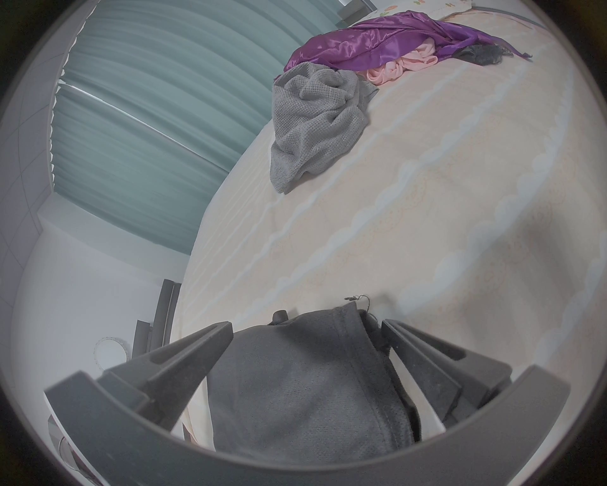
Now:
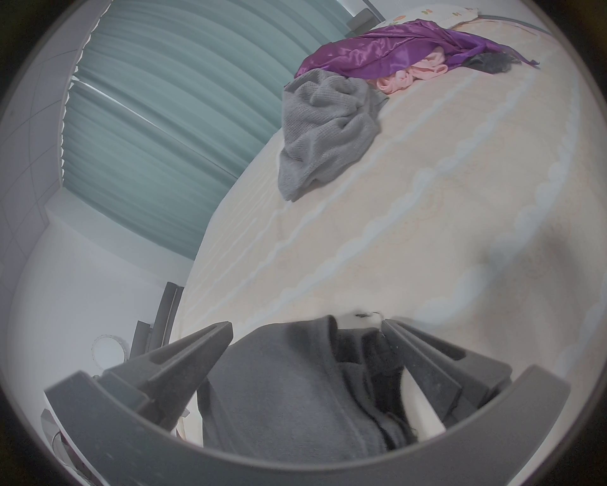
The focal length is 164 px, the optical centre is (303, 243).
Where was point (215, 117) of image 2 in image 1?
[206, 111]
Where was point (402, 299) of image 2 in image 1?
[388, 283]
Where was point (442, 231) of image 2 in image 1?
[425, 219]
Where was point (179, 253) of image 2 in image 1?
[176, 250]
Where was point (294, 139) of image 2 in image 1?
[284, 132]
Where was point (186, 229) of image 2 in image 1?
[181, 226]
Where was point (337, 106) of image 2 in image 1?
[326, 100]
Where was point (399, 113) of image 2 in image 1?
[388, 105]
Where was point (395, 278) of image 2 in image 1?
[381, 263]
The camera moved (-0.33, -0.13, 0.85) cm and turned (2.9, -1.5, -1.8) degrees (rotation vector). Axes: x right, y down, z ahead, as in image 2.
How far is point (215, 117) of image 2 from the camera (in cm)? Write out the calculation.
Same point in image 1: (206, 111)
Lens distortion: too large to triangulate
Depth by eye ≈ 101.7 cm
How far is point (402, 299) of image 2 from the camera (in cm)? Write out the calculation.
Same point in image 1: (388, 283)
Lens distortion: too large to triangulate
Depth by eye ≈ 9.1 cm
